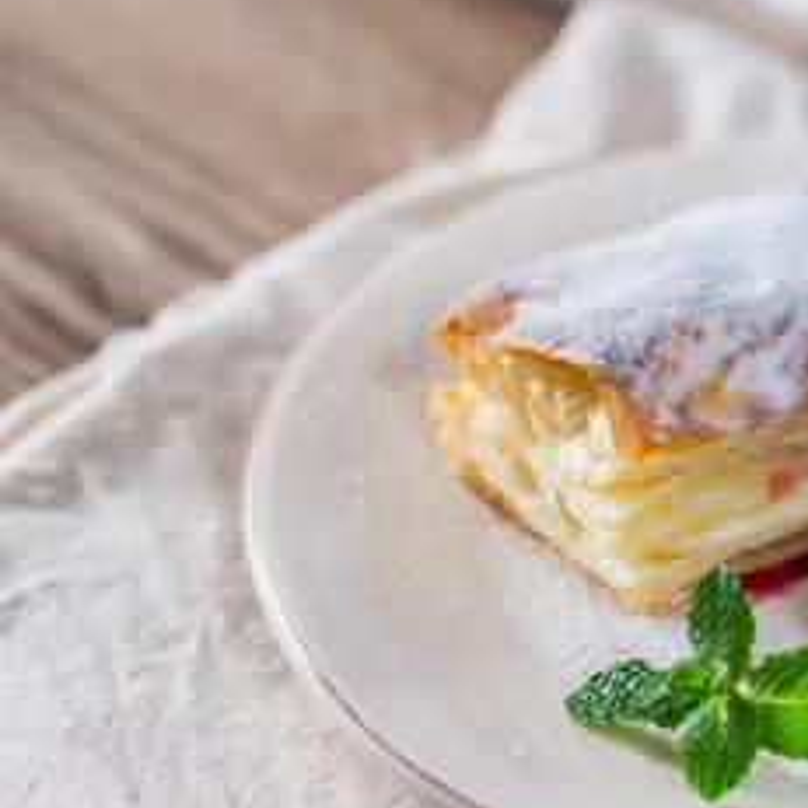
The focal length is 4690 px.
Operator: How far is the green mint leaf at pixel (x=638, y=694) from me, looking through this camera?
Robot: 0.676 m.
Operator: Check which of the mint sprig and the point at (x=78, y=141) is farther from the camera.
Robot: The point at (x=78, y=141).
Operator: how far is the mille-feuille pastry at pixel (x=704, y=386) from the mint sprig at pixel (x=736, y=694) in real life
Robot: 0.049 m.
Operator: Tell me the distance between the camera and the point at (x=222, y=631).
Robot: 0.714 m.
